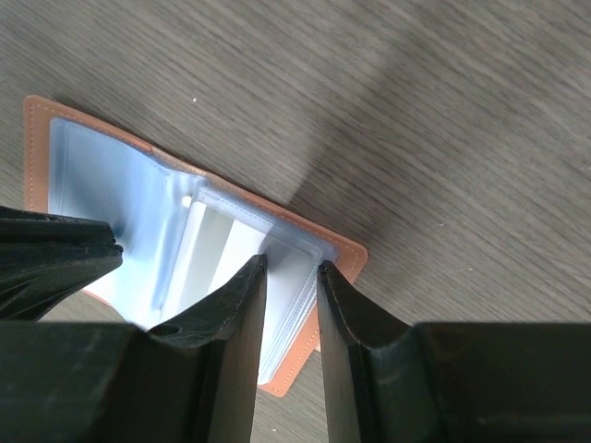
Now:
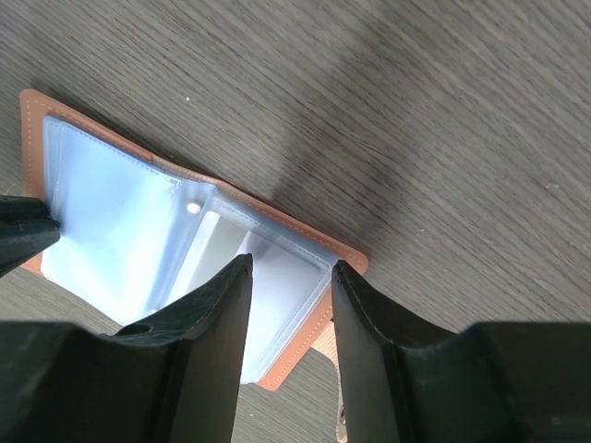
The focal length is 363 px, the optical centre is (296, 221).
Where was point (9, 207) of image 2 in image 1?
moved
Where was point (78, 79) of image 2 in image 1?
[94, 89]
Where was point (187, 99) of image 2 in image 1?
[194, 100]
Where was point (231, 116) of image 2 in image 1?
[236, 114]
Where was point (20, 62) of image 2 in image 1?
[45, 77]
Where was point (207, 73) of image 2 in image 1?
[211, 72]
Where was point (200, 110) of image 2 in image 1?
[207, 110]
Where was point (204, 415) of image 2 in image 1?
on the gripper
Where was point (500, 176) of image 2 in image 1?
[525, 160]
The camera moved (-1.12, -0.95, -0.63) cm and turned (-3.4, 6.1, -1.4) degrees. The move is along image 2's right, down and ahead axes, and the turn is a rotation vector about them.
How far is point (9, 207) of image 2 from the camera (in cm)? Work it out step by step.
Same point in image 1: it moved, so can't triangulate
Depth ≈ 15.2 cm
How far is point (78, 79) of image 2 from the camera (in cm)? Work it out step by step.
Same point in image 1: (94, 89)
Lens distortion: small
Without the rotation = (94, 89) rotated by (3.4, -6.1, 1.4) degrees = (38, 48)
Shift in x = 38 - 78 = -40 px
Pixels from centre = 38 - 296 = -258 px
Depth = (focal length · move right - pixels from centre · move ahead) / shift = (363 · (-1.12) - (-258) · (-0.63)) / (-40) = (-406.56 - 162.54) / (-40) = -569.1 / (-40) = 14.2 cm
